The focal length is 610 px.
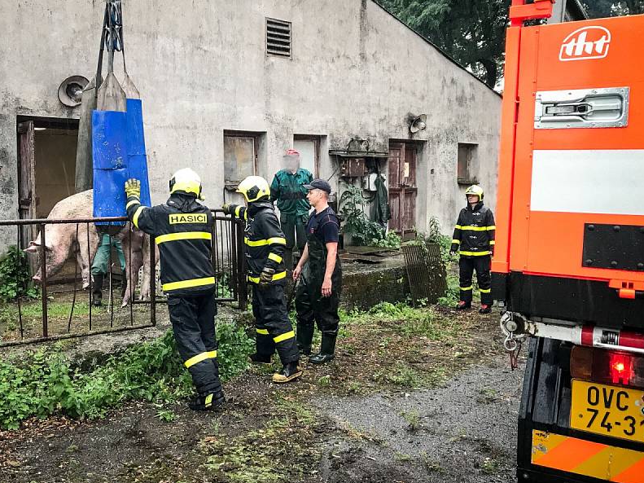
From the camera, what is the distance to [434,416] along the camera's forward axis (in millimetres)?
5016

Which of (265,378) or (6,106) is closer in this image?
(265,378)

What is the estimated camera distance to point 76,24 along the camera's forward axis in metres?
8.19

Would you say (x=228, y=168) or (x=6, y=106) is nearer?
(x=6, y=106)

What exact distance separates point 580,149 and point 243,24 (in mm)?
8282

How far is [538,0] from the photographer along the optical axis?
9.51 feet

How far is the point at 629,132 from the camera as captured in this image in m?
2.65

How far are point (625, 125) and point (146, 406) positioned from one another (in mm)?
4115

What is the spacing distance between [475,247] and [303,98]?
13.9 feet

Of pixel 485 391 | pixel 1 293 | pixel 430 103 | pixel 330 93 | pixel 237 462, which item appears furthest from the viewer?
pixel 430 103

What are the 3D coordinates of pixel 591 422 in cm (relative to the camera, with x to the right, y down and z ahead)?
(129, 86, 294)

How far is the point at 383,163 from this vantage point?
12.8m

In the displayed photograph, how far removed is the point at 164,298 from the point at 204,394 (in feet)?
7.68

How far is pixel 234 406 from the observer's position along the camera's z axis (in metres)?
5.13

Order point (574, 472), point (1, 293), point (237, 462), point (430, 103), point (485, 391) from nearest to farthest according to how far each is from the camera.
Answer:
point (574, 472) < point (237, 462) < point (485, 391) < point (1, 293) < point (430, 103)

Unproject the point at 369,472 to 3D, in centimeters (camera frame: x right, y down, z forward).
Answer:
(31, 151, 400)

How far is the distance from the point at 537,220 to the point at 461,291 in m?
6.41

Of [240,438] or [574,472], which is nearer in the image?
[574,472]

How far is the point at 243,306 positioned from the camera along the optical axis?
672 cm

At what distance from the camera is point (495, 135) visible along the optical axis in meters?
15.8

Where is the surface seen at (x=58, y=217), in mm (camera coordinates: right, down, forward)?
(-3077, -285, 7171)

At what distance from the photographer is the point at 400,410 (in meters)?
5.14

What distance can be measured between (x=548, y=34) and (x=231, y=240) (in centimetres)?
448
